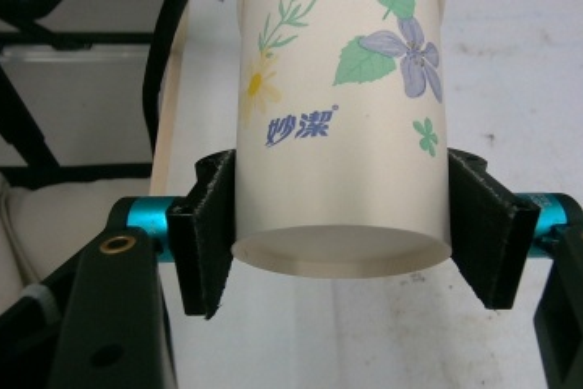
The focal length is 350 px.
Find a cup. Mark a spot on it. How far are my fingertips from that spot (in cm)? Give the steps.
Where the fingertips would meet: at (336, 221), depth: about 11.2 cm
Cup: at (344, 218), depth: about 7.2 cm
Forward = object depth - fingertip depth = 7.2 - 11.2 = -4.0 cm
Right of the fingertips: about -0.2 cm
Down from the fingertips: about -0.4 cm
Straight-line distance = sqrt(forward^2 + right^2 + down^2) = sqrt((-4.0)^2 + (-0.2)^2 + (-0.4)^2) = 4.0 cm
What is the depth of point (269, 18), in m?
0.089
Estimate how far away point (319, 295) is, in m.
0.214
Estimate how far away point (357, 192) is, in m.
0.073
